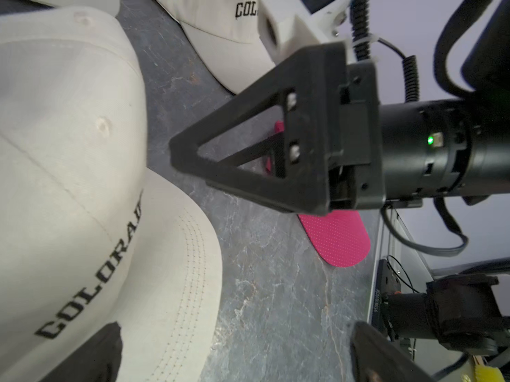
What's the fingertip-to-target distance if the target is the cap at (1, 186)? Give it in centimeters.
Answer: 9.7 cm.
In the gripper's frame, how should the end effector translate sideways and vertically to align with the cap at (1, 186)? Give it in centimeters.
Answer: 7.7 cm to the left, then 5.8 cm up.
